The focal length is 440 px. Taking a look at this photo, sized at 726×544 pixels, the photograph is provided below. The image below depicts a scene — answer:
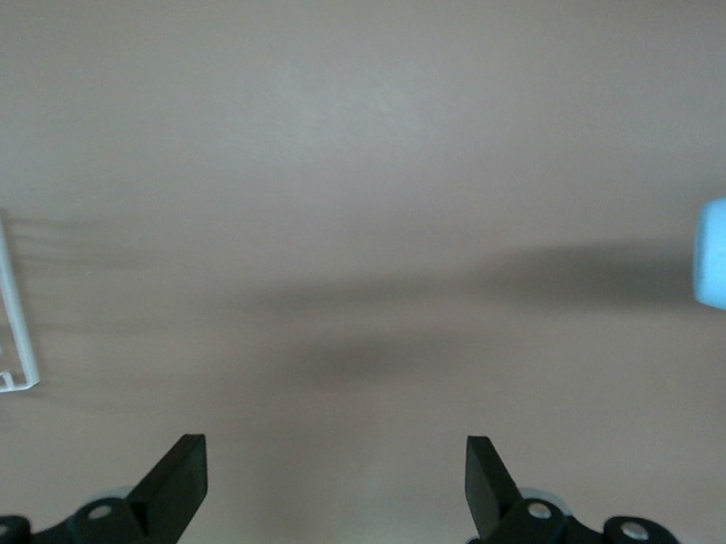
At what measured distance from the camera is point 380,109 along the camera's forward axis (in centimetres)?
49.9

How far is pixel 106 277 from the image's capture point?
529 millimetres

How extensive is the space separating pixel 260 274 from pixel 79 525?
17.40 inches

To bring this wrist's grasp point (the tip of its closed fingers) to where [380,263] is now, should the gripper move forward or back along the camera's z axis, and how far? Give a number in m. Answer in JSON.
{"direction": "forward", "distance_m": 0.370}

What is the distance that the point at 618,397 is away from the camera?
57.9 cm

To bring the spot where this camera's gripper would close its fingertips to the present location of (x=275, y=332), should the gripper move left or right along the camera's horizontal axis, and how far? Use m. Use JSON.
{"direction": "left", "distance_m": 0.104}

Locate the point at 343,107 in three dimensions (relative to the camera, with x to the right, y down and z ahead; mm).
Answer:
(-27, -193, 497)

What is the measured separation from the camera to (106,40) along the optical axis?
18.76 inches

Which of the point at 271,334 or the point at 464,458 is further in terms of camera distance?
the point at 464,458

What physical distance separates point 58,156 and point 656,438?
833 mm

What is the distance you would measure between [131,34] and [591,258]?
592mm

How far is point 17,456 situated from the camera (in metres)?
0.57

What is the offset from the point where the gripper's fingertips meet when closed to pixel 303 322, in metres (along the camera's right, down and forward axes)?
(-0.068, -0.006, 0.383)

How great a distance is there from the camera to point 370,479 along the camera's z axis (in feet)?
1.95

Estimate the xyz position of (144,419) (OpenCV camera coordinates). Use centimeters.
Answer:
(-28.8, 18.6, 56.7)

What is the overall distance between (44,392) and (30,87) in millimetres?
367

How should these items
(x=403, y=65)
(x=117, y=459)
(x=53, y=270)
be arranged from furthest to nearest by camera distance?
(x=117, y=459)
(x=53, y=270)
(x=403, y=65)

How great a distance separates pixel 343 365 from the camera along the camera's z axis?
56.0 cm

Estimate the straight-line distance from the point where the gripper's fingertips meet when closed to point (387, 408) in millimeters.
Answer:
425

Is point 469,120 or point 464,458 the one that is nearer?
point 469,120

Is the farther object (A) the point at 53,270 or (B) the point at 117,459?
(B) the point at 117,459

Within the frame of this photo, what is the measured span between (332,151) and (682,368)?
1.741 feet

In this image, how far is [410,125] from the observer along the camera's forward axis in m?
0.50

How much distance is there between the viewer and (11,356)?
540mm

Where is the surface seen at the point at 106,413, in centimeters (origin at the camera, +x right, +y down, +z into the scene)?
(-33.7, 17.6, 56.4)

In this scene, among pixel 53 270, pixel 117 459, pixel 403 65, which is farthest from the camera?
pixel 117 459

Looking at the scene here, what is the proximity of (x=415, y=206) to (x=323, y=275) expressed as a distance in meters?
0.14
